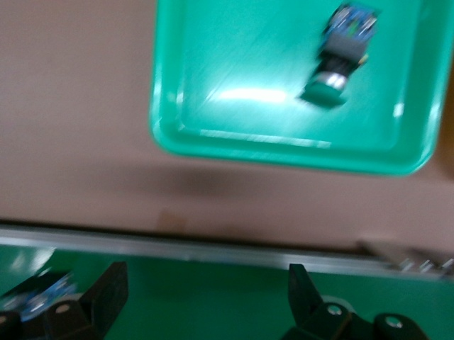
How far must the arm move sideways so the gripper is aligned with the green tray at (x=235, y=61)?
About 1.9 cm to the right, I think.

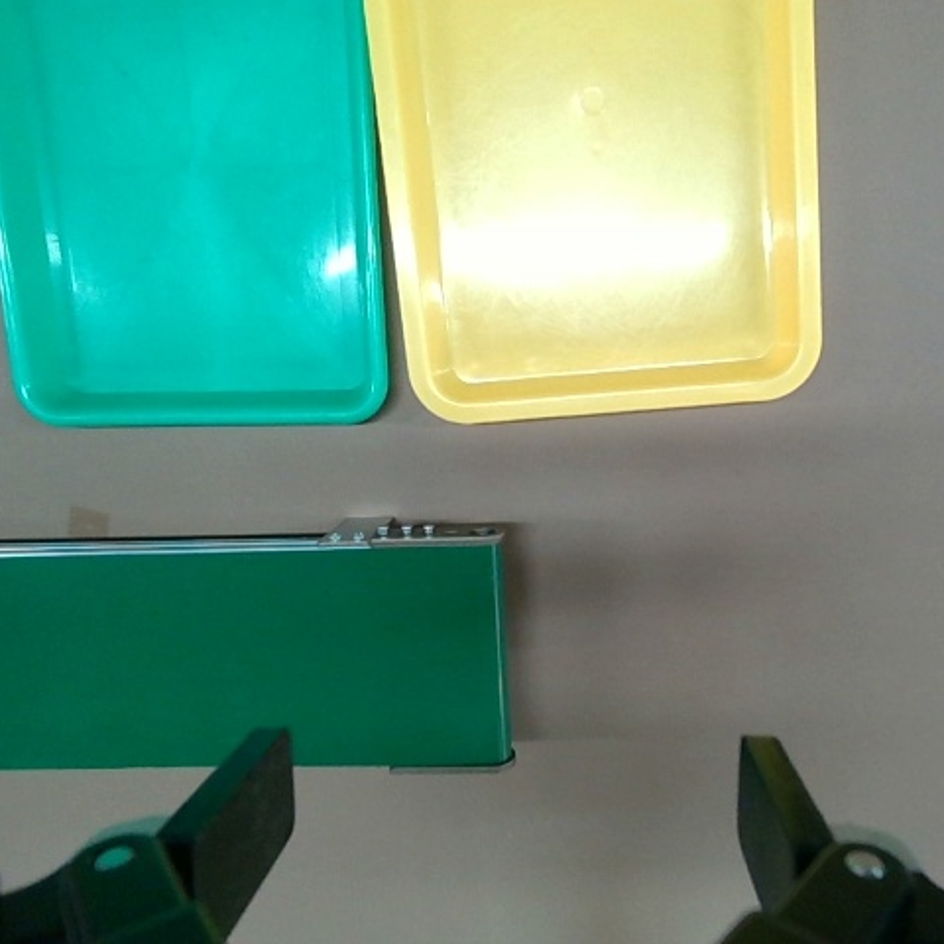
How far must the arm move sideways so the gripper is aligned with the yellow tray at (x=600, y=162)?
About 3.2 cm to the right, I think.

